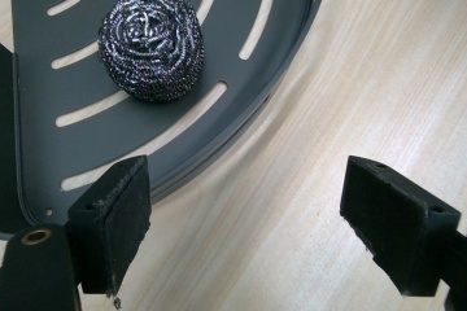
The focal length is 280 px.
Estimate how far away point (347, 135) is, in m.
0.18
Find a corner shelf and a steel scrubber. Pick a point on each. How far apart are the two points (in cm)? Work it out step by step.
Corner shelf: pixel (5, 169), depth ≈ 15.5 cm
Steel scrubber: pixel (151, 49), depth ≈ 14.4 cm
Difference in the image plane ≈ 10.4 cm
Depth difference = 15.5 - 14.4 = 1.1 cm
Distance = sqrt(difference in the image plane^2 + depth difference^2) = sqrt(10.4^2 + 1.1^2) = 10.5 cm
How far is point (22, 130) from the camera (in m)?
0.17
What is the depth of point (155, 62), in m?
0.14
